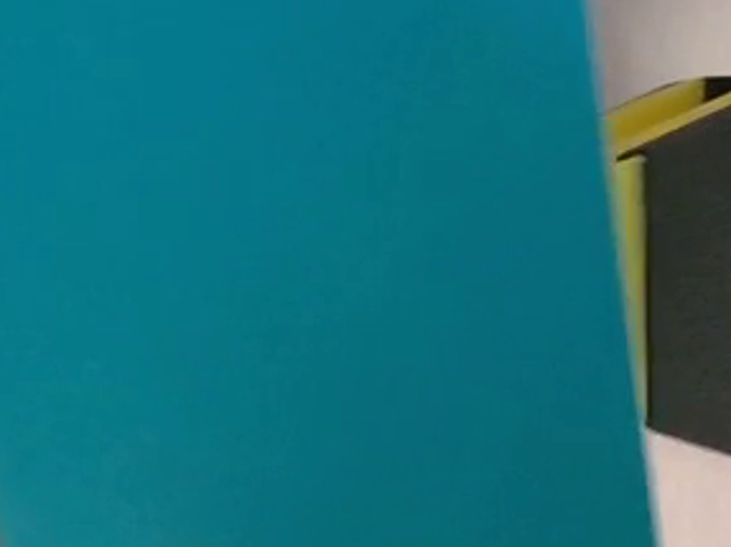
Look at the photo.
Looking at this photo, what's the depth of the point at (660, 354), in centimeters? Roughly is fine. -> 13 cm
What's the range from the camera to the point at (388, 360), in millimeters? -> 80 mm
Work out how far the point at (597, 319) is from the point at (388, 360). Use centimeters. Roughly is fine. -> 2 cm
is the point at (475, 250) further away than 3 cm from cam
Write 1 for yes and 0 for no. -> 1
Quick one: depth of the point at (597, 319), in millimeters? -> 72 mm
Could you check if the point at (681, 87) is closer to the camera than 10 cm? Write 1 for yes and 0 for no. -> 0
